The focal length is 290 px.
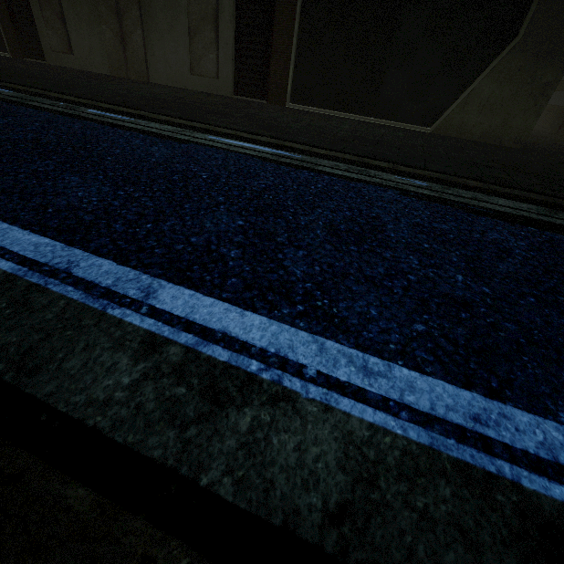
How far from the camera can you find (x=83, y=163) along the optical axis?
2.78 meters

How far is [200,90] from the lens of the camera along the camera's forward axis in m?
9.40

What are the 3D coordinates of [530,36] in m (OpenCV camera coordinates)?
(5.33, -5.27, 6.36)

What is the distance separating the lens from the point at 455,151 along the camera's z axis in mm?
5851

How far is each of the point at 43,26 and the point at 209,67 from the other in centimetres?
667

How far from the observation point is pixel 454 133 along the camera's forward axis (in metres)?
7.67

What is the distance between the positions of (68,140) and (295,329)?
3.72 m

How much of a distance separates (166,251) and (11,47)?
15948 millimetres

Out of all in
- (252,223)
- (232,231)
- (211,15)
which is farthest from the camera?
(211,15)

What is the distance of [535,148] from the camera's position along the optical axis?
787cm

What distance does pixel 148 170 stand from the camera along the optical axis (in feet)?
9.39

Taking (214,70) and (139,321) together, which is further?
(214,70)

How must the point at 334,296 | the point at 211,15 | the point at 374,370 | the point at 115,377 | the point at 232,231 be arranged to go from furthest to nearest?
1. the point at 211,15
2. the point at 232,231
3. the point at 334,296
4. the point at 374,370
5. the point at 115,377

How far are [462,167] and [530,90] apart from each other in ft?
14.6

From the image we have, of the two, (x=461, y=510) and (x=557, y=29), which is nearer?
(x=461, y=510)

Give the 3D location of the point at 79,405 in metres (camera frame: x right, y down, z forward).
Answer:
(-0.68, 0.41, 0.97)

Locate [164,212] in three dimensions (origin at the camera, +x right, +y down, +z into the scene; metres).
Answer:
(-0.87, -0.52, 2.16)

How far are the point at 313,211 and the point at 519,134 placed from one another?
7.86m

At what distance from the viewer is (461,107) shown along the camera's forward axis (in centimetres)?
735

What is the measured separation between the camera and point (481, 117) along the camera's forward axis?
7.32 metres

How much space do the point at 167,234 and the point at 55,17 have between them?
44.3 ft

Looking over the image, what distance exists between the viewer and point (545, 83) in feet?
21.8

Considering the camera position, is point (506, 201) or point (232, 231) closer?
point (232, 231)
